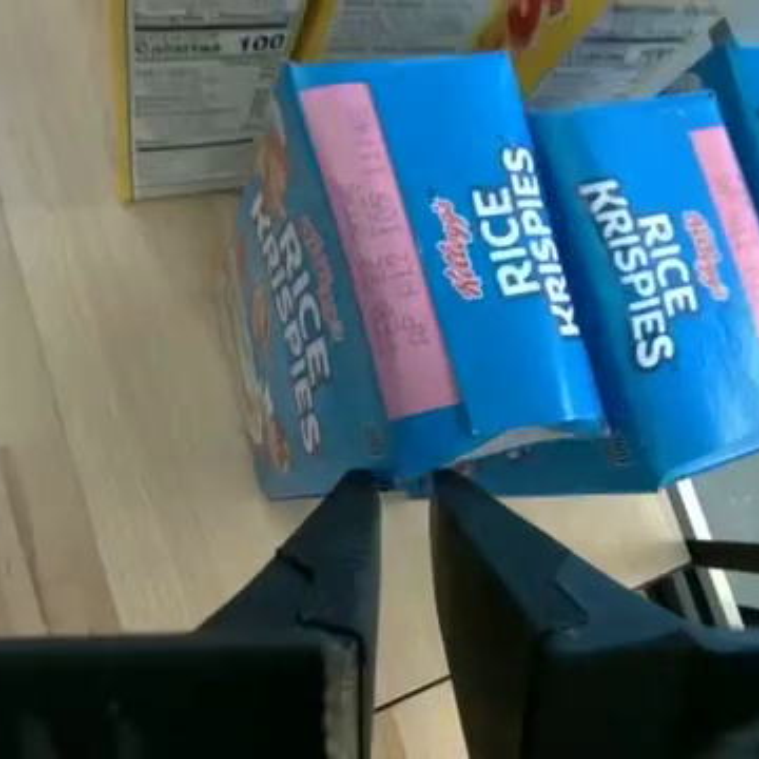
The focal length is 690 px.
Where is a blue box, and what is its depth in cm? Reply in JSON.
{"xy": [705, 378], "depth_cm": 11.9}
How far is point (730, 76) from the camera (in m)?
0.140
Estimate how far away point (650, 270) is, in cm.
12.0
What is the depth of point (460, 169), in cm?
11.3
